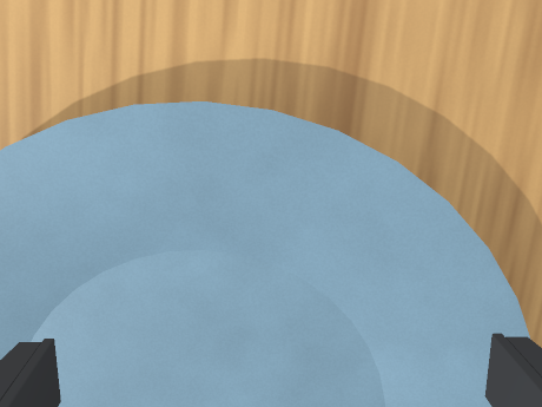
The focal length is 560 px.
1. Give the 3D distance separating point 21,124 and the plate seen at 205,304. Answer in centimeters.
8.3 centimeters
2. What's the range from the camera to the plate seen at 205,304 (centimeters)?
18.7 centimeters
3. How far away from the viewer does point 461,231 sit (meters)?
0.172 meters
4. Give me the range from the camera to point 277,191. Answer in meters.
0.170 meters
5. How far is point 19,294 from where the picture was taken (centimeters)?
18.0 centimeters
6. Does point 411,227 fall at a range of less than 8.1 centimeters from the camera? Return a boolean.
False
